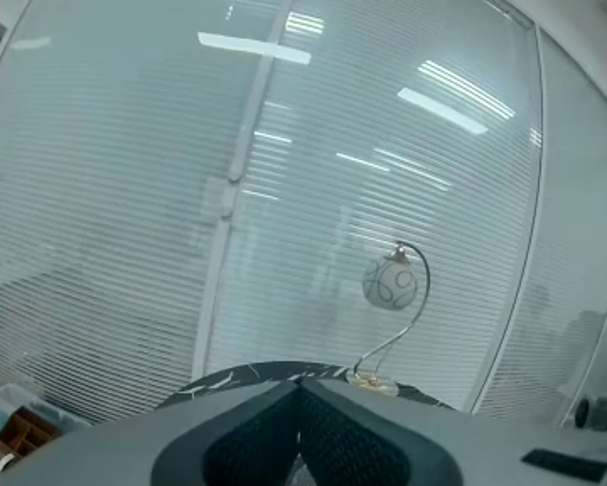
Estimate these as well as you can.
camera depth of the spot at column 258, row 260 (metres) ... 0.709
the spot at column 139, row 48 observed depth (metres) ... 0.610
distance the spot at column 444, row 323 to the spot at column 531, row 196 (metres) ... 0.628
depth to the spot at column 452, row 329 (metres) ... 0.806
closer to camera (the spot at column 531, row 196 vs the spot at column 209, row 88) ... spot at column 209, row 88
